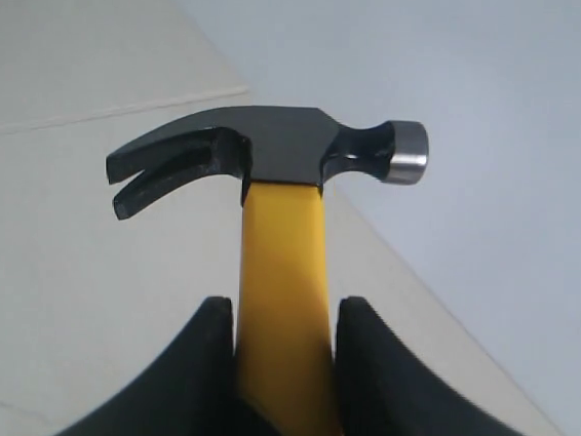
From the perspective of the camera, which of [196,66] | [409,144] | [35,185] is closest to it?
[409,144]

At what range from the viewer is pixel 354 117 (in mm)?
549

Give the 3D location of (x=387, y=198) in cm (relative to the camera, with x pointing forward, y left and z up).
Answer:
(55.5, -10.6, 2.2)

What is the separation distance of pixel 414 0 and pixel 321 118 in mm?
347

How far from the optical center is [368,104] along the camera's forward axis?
525 mm

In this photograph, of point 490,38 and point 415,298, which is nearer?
point 490,38

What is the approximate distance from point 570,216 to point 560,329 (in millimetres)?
115

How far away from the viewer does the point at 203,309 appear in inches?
4.27

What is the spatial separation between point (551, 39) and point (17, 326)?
46.5 centimetres

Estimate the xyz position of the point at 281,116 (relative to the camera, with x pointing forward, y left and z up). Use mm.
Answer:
(146, 3, 30)

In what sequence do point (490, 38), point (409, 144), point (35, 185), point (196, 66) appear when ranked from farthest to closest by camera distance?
point (196, 66) → point (35, 185) → point (490, 38) → point (409, 144)

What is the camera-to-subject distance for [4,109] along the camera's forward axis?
21.40 inches

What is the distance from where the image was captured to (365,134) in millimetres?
147

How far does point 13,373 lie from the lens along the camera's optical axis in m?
0.394

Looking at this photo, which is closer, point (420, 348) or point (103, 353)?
point (103, 353)

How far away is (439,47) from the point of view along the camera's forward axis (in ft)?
1.431

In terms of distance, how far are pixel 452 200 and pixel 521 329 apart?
14.0 centimetres

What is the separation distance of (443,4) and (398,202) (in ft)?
0.672

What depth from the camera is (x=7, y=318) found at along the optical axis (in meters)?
0.417

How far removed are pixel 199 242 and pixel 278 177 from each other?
1.373 feet

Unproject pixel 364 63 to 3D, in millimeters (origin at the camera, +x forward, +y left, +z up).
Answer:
(506, -75, 157)

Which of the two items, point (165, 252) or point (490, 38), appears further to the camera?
point (165, 252)

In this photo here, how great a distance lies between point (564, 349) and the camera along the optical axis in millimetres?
473
